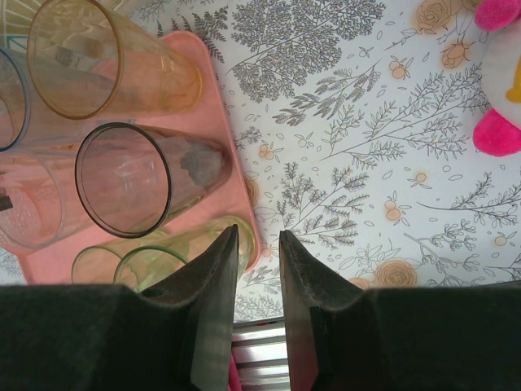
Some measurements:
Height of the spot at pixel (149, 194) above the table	4.5 in
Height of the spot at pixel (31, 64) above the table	5.6 in
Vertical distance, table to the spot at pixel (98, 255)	3.7 in
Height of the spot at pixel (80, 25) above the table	5.1 in
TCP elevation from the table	7.5 in
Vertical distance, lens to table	12.8 in
